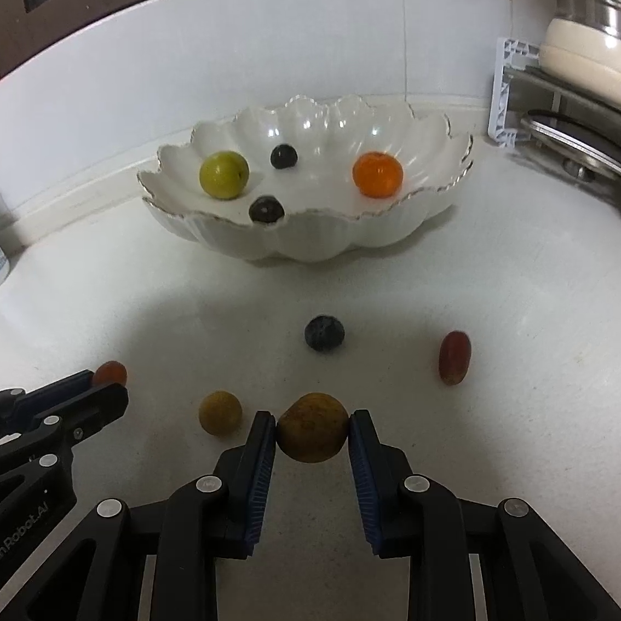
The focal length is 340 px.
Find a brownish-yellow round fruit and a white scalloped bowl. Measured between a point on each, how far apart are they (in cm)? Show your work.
Brownish-yellow round fruit: pixel (311, 431), depth ≈ 11.3 cm
White scalloped bowl: pixel (329, 218), depth ≈ 16.6 cm
Gap in the image plane ≈ 9.2 cm
Depth gap = 16.6 − 11.3 = 5.3 cm
Distance = √(gap in the image plane² + depth gap²) = √(9.2² + 5.3²) = 10.6 cm
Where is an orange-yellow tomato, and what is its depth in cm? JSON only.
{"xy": [378, 173], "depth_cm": 26.1}
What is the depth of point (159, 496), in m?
0.15
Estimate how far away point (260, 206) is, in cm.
25.1
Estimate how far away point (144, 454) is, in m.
0.16
